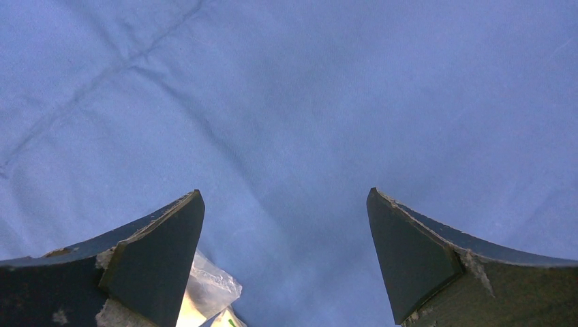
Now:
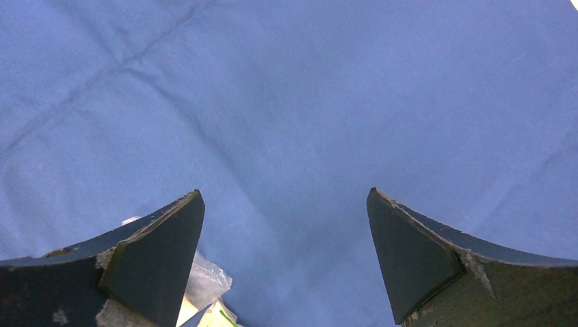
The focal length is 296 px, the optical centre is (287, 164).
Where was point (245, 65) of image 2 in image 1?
[256, 60]
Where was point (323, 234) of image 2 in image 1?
[338, 240]
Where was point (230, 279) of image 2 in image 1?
[240, 287]
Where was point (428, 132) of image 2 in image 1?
[456, 131]
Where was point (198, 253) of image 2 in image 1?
[206, 258]
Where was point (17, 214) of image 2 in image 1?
[25, 217]
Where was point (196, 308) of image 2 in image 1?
[205, 317]
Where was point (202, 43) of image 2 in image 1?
[211, 37]
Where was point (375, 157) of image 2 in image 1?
[396, 158]
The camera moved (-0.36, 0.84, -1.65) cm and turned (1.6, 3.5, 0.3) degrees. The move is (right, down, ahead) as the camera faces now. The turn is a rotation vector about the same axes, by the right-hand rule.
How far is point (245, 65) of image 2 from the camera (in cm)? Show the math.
Match in image 1: (256, 60)
Lens distortion: small
With the camera's turn undone = (256, 60) rotated by (-1.6, -3.5, -0.3) degrees = (237, 69)
Disparity in x = 237 - 245 = -8 px, too small to triangulate
Estimated depth ≈ 25.9 cm
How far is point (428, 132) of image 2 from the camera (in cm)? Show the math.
Match in image 1: (456, 131)
Lens distortion: small
With the camera's turn undone = (456, 131) rotated by (-1.6, -3.5, -0.3) degrees = (432, 139)
Disparity in y = 139 - 132 = 7 px, too small to triangulate
Estimated depth ≈ 28.7 cm
